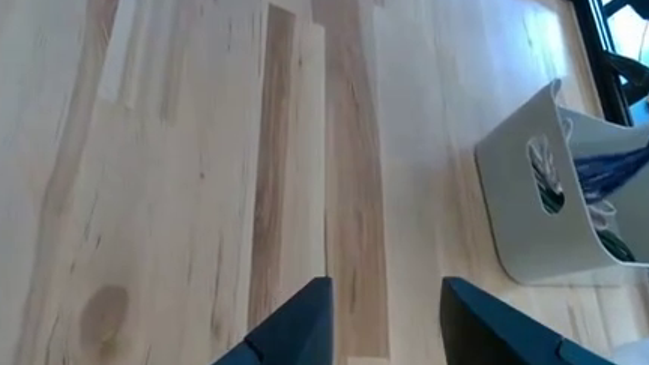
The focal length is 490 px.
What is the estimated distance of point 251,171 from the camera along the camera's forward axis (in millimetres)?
281

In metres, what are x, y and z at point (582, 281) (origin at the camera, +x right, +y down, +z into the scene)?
(0.211, 0.081, 0.383)

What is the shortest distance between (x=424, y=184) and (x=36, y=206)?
0.238m

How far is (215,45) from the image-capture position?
1.003 ft

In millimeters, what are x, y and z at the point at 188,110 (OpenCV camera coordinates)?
(-75, -40, 277)

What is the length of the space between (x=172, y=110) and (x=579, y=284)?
344 millimetres

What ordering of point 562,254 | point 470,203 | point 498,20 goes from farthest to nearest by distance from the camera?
point 498,20
point 470,203
point 562,254

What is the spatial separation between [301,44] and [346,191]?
0.110 meters

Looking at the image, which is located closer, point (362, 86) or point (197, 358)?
point (197, 358)

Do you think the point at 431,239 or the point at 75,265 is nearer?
the point at 75,265

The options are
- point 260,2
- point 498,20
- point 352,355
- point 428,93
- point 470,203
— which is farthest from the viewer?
point 498,20

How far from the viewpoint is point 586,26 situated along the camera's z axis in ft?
1.964

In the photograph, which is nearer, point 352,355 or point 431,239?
point 352,355

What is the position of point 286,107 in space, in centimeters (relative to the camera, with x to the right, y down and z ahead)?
(-2.4, -4.7, 31.4)

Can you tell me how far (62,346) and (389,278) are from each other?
0.589 ft

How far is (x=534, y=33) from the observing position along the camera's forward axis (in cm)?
53.1

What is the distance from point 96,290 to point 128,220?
3.6 cm

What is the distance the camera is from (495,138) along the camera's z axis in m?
0.374

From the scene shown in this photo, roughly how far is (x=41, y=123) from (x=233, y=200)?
0.097 meters

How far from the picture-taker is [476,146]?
1.285 ft

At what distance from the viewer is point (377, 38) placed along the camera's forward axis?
0.389 m

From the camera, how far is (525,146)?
0.344 m

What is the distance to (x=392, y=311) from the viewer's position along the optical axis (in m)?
0.291
